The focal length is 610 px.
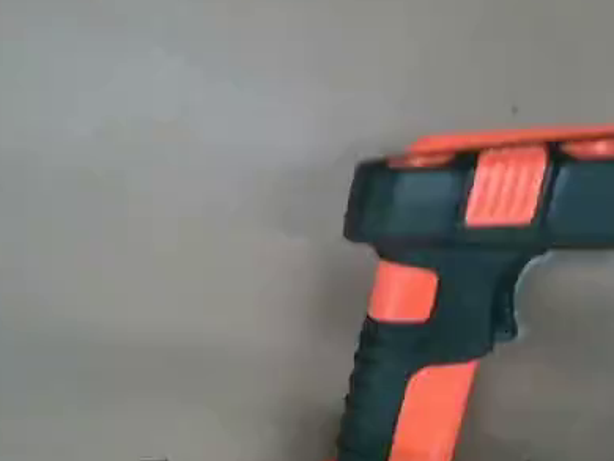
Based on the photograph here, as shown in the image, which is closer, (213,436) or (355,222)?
(355,222)

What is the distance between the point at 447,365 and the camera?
7.99 inches

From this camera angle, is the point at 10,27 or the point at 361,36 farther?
the point at 10,27

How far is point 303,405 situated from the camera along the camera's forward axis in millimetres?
259

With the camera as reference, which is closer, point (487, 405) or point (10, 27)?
point (487, 405)

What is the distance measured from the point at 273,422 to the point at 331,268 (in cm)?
7.2

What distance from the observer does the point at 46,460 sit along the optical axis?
0.276m

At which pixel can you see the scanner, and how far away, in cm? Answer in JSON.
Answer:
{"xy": [427, 348], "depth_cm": 20.2}

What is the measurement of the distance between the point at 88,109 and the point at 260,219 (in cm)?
8.3

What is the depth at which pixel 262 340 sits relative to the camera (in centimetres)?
26.0

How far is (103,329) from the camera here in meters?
0.270

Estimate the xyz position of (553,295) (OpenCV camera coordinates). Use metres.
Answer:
(0.102, 0.027, 0.242)

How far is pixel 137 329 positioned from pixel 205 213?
58mm

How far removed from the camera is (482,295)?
0.194 metres

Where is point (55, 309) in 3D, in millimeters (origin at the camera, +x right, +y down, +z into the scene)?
(-106, 34, 272)

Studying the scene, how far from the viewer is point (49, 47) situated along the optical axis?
267mm

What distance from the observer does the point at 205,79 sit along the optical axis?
0.849ft

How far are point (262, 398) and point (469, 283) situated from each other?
0.113 m
